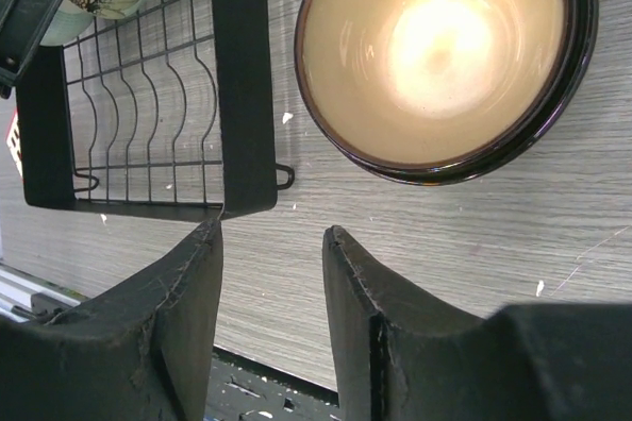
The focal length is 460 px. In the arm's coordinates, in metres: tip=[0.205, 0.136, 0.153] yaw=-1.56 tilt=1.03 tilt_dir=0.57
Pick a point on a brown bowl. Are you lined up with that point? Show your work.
Brown bowl: at (381, 116)
Where the gripper would land if it went straight down: (442, 195)
Error right in the picture ≈ -0.007 m
Error up in the picture ≈ 0.041 m
Picture right, in the arm's axes = (cos(yaw), sin(yaw)) = (cos(-1.56), sin(-1.56)) = (0.011, -1.000)
Picture up, in the arm's axes = (-sin(yaw), cos(yaw)) = (1.000, 0.011)
Move = error right * picture right + error up * picture up = -0.007 * (0.011, -1.000) + 0.041 * (1.000, 0.011) = (0.041, 0.007) m
New position = tip + move = (0.205, 0.136) + (0.041, 0.007) = (0.246, 0.143) m
Length of the move = sqrt(0.041^2 + 0.007^2) = 0.042 m
Lined up (within 0.02 m)? 0.042 >= 0.02, so no
